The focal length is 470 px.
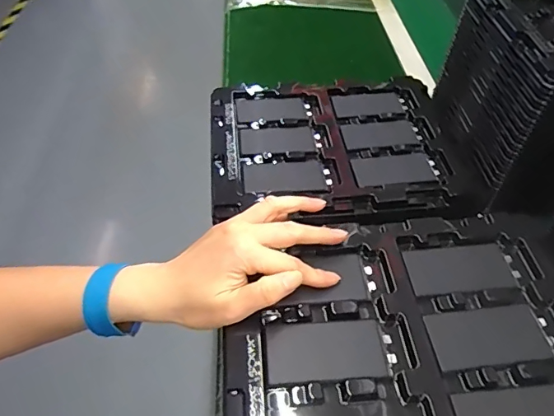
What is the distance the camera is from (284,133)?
21.14 inches

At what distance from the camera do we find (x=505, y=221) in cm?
40.6

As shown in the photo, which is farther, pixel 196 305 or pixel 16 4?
pixel 16 4

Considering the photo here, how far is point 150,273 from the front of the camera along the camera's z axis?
0.368m

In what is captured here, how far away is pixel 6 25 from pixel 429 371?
8.947 ft

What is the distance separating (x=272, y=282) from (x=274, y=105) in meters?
0.292

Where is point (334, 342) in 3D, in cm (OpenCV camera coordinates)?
(4.2, 9.6, 34.1)

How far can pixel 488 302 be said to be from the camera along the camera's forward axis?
0.361 meters

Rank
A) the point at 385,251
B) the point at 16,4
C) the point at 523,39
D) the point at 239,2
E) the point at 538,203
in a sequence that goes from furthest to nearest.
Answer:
the point at 16,4
the point at 239,2
the point at 538,203
the point at 523,39
the point at 385,251

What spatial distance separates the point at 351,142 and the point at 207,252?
0.244 m

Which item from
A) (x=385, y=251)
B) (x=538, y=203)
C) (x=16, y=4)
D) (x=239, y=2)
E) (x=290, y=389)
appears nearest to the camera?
(x=290, y=389)

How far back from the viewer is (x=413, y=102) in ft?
1.863

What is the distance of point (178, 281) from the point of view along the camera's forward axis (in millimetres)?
352

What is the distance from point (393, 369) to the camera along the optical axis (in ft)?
1.082

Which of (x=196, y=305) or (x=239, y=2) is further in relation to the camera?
(x=239, y=2)

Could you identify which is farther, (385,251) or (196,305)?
(385,251)

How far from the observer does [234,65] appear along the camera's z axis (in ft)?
2.531

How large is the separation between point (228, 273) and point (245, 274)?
0.012 m

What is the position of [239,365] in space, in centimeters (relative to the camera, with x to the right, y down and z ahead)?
(-2.5, 10.7, 32.6)

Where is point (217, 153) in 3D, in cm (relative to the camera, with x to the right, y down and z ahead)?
(-6.5, -6.0, 50.8)

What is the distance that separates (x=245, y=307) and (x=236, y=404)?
0.201ft

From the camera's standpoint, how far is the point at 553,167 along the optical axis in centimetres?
52.5

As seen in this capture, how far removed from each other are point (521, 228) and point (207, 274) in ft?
0.890
